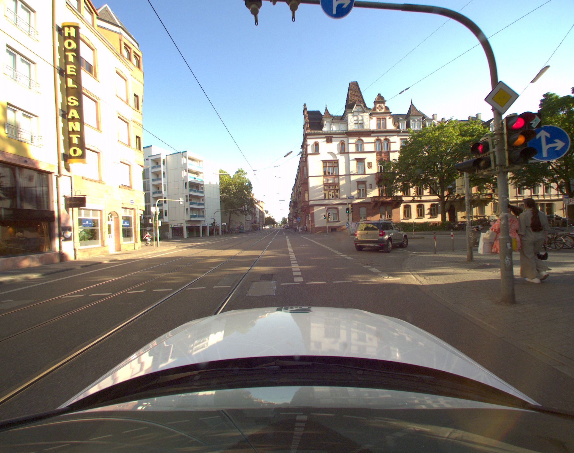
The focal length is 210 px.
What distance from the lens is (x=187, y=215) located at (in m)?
45.4

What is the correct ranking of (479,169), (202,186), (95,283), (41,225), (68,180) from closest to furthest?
1. (479,169)
2. (95,283)
3. (41,225)
4. (68,180)
5. (202,186)

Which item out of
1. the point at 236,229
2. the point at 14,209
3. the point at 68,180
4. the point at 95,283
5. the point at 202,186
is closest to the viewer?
the point at 95,283

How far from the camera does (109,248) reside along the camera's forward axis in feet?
52.2

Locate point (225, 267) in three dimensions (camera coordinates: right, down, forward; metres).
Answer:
(-2.55, 1.63, 8.35)

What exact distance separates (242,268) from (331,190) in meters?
31.4

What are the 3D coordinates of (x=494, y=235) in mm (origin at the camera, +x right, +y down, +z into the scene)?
(4380, 226, 4618)

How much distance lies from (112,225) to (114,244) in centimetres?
147

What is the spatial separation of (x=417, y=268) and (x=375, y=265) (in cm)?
129

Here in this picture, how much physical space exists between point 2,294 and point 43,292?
1.58m

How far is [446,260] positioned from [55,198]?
63.2 feet

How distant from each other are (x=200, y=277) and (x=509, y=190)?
2062 inches

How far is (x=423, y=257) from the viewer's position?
9.02m

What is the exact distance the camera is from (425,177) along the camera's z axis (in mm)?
24825

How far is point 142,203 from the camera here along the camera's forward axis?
1946cm

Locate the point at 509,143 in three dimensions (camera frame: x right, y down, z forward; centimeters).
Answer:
(354, -131, 347)

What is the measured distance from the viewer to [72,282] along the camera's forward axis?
24.1ft

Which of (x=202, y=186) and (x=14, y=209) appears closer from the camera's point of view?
(x=14, y=209)

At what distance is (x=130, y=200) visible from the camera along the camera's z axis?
1788 cm

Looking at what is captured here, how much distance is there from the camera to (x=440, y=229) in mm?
26812

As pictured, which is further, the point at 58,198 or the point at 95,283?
the point at 58,198

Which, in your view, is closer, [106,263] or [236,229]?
[106,263]

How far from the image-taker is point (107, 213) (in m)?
15.4
